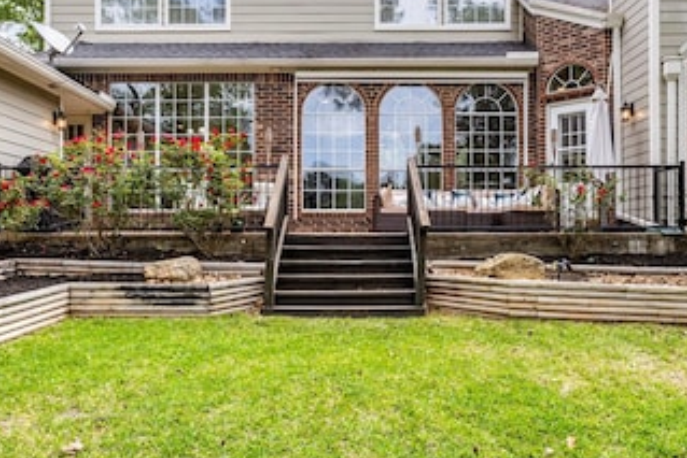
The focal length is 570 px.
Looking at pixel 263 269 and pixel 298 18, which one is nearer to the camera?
pixel 263 269

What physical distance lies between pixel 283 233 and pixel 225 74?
4693 mm

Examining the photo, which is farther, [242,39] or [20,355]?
[242,39]

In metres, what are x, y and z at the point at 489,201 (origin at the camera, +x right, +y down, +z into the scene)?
(2.42, -0.44, 9.37)

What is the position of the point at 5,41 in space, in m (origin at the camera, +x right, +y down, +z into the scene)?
(-4.36, -2.40, 7.50)

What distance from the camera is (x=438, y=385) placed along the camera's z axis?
362 cm

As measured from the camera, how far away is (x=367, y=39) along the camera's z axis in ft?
37.5

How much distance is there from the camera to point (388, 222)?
31.5ft

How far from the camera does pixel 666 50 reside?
866 centimetres

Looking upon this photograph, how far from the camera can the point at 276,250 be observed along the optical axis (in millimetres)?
6463

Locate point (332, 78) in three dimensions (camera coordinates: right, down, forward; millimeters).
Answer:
(-192, -2755, 10603)

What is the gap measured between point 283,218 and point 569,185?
3923 millimetres

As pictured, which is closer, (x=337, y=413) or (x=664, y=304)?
(x=337, y=413)

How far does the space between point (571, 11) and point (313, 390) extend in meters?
9.12

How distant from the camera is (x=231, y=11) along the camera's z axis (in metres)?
11.5

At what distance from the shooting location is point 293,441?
2.79m

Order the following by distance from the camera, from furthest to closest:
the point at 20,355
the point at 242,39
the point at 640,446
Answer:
the point at 242,39, the point at 20,355, the point at 640,446

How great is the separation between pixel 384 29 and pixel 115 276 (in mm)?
7450

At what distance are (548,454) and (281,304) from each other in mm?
3985

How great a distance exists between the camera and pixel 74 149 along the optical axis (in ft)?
25.1

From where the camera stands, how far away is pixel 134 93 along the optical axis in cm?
1072

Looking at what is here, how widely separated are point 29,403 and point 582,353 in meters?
3.86

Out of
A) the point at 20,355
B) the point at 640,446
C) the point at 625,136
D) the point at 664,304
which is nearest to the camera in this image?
the point at 640,446
